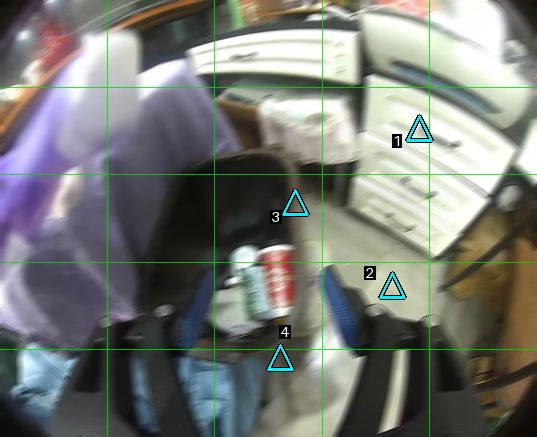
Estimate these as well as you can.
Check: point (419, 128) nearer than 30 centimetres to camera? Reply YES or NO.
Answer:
NO
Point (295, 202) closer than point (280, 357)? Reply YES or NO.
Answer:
YES
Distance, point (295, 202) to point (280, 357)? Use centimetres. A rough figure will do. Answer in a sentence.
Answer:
The straight-line distance between point (295, 202) and point (280, 357) is 58 centimetres.
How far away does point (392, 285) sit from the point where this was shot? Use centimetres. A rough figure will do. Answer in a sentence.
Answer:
Judging by eye, point (392, 285) is 64 centimetres from the camera.
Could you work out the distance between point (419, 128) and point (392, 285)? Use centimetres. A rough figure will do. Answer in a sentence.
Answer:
The distance of point (419, 128) from point (392, 285) is about 55 centimetres.
